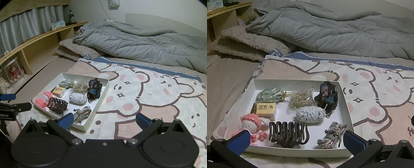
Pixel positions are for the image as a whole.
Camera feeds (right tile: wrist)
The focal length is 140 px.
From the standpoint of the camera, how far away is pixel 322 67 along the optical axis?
2.130 ft

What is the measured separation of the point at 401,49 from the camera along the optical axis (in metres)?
0.837

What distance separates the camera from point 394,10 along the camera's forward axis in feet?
3.629

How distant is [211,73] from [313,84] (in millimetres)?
526

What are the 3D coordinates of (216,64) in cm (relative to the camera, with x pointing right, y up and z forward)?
(-52.4, 12.5, 66.5)

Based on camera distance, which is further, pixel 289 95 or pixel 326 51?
pixel 326 51

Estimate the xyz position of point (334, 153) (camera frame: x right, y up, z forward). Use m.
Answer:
(0.058, -0.158, 0.295)

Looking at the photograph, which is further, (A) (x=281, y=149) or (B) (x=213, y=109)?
(B) (x=213, y=109)

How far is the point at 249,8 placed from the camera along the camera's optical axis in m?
1.123

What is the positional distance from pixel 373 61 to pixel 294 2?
703 millimetres

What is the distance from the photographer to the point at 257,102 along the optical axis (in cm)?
44.7

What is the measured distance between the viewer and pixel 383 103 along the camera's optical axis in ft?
1.561

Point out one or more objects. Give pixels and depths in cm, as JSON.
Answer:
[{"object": "white tray", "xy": [345, 104], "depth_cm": 41.6}, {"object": "crumpled grey duvet", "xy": [334, 31], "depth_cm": 85.4}, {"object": "dark crochet scrunchie", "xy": [327, 97], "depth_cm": 42.6}, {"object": "green patterned pouch", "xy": [269, 95], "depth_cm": 43.0}, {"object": "tissue pack", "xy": [211, 5], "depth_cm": 71.0}, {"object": "beige folded blanket", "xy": [244, 46], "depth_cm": 72.1}]

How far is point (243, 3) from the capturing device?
0.958 m

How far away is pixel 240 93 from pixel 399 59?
3.225ft

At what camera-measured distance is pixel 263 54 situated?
0.730m

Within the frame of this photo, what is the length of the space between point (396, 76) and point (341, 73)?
0.306 m

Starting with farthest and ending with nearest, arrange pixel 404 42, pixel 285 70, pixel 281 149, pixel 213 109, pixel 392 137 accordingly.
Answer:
1. pixel 404 42
2. pixel 285 70
3. pixel 213 109
4. pixel 392 137
5. pixel 281 149
